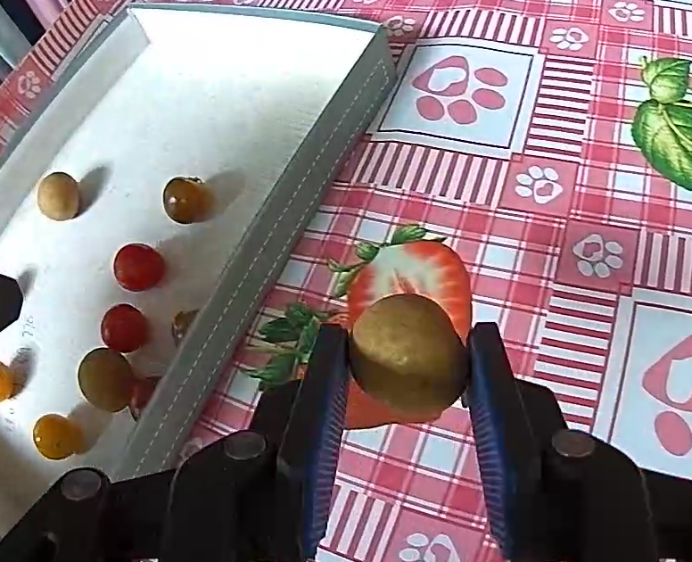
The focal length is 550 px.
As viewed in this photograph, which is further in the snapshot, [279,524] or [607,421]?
[607,421]

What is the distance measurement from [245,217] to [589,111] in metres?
0.164

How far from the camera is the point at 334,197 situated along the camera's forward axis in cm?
24.2

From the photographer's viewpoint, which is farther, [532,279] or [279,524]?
[532,279]

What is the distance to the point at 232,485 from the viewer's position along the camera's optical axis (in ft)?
0.233

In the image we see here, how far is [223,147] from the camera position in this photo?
27.4 cm

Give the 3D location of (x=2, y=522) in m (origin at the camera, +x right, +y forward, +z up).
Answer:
(-0.157, 0.196, -0.114)

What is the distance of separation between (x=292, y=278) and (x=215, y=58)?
169 millimetres

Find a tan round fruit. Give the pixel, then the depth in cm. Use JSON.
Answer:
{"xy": [408, 353], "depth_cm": 11.0}

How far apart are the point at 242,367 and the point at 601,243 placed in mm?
150

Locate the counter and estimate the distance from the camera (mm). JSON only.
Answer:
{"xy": [686, 165], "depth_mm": 193}

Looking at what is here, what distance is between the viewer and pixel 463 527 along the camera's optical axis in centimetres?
16.8

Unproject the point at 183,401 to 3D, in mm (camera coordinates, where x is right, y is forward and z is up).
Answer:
(-62, 199, -47)

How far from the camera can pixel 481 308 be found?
0.199 meters

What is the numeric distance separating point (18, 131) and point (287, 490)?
321 millimetres

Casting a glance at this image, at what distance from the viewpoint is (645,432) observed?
16.0 centimetres

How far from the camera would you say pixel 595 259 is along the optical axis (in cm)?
19.2

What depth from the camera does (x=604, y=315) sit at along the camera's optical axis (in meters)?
0.182

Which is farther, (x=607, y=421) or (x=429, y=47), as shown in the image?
(x=429, y=47)
